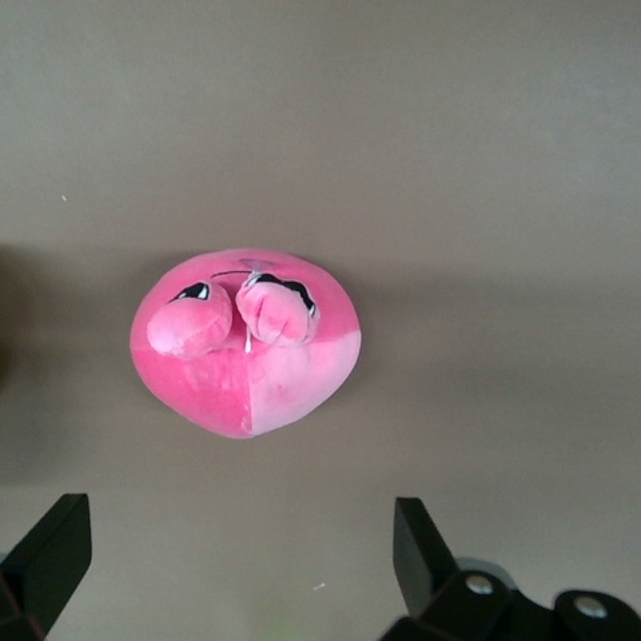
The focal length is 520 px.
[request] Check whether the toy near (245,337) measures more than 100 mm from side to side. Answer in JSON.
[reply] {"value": true}
